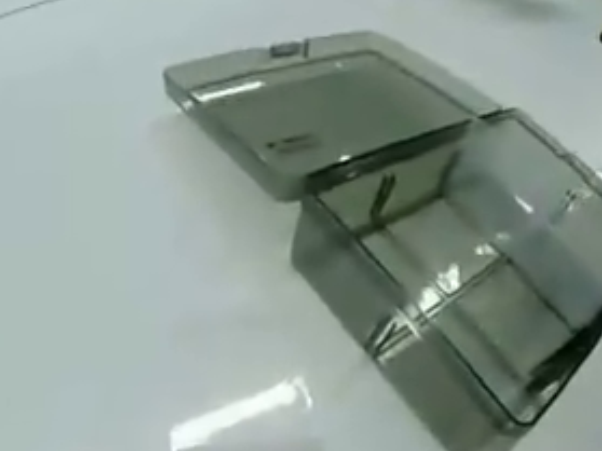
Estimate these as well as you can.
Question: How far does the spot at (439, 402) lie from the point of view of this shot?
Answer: 161 millimeters.

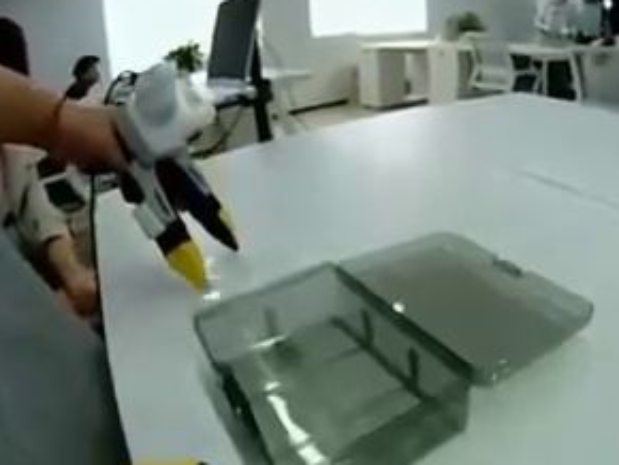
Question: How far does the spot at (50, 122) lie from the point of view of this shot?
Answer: 356 millimeters.

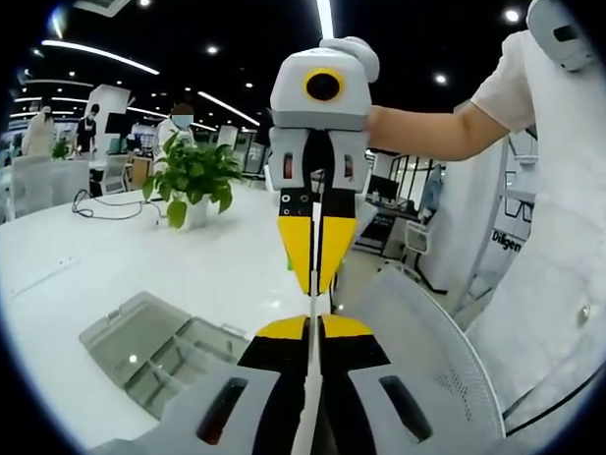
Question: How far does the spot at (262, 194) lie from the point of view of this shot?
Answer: 1622 millimeters.

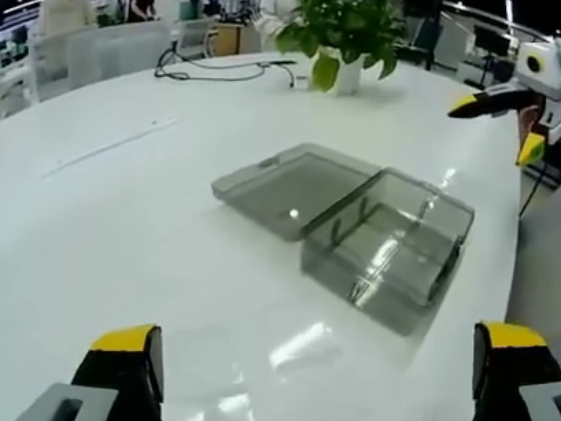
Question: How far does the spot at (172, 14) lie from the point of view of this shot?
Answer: 2859 millimeters.

